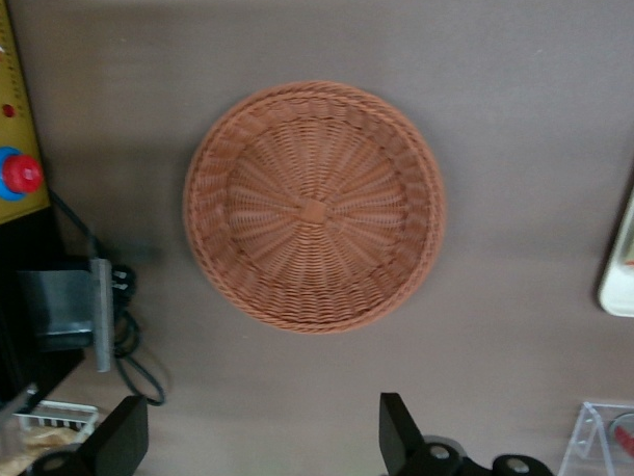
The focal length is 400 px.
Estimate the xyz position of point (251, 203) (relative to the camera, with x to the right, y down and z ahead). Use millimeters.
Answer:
(-81, -43, 497)

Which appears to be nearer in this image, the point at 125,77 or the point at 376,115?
the point at 376,115

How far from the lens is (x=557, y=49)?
0.438 m

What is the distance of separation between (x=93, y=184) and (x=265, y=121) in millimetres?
245

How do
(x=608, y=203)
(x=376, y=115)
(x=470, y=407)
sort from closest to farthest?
(x=376, y=115) < (x=608, y=203) < (x=470, y=407)

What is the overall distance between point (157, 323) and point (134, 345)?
1.77 inches

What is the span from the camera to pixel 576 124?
462 mm

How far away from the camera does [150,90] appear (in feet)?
1.557

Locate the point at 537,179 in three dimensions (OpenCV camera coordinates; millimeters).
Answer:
(267, -71, 484)

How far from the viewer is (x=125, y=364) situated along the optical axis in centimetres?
59.9

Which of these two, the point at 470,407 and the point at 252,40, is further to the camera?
the point at 470,407

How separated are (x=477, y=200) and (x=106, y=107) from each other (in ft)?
1.521

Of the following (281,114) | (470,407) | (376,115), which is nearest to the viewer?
(376,115)

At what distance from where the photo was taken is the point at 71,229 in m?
0.535

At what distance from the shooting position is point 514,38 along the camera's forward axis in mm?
437

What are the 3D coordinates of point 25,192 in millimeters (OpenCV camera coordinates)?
(-323, -50, 447)

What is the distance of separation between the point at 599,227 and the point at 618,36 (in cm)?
21.5

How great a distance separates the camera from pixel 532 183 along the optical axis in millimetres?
485

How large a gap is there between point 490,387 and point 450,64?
17.50 inches

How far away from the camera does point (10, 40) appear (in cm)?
45.3

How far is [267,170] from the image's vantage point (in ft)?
1.590

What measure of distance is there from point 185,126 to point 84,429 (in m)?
0.496

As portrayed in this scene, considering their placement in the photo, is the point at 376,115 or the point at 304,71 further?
the point at 304,71
